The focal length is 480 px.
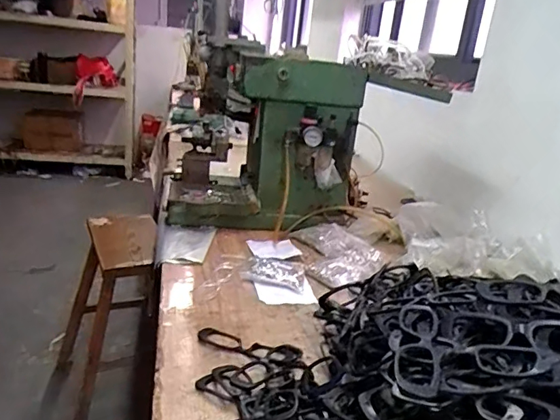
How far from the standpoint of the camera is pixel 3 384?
87.24 inches

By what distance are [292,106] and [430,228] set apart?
495mm

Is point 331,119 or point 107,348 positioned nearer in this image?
point 331,119

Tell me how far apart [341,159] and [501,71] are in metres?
0.586

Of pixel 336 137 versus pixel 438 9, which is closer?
pixel 336 137

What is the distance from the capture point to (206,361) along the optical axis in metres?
0.750

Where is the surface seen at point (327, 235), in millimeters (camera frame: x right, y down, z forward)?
(118, 64, 1214)

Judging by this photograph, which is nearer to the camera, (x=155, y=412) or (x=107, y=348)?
(x=155, y=412)

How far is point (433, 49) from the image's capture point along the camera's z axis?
195.0 centimetres

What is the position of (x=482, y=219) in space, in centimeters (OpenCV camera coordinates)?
(59.5, 2.9, 142.0)

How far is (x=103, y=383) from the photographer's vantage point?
1.793m

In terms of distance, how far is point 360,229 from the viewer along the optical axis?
1336 mm

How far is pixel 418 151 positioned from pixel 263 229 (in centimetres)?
64.6

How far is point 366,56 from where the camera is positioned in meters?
1.202

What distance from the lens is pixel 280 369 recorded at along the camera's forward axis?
741 mm

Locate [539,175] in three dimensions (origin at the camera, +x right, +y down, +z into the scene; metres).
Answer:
(0.695, -0.094, 1.295)

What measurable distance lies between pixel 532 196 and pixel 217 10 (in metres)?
0.964

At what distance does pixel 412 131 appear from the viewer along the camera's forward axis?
160.9cm

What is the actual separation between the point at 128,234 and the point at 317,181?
0.837 metres

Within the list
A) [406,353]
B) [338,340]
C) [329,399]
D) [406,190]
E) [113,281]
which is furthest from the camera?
[406,190]

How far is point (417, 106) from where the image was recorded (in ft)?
5.062

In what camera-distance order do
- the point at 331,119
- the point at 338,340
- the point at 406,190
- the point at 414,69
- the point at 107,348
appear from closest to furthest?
1. the point at 338,340
2. the point at 331,119
3. the point at 414,69
4. the point at 406,190
5. the point at 107,348

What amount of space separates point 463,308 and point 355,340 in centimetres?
15.5
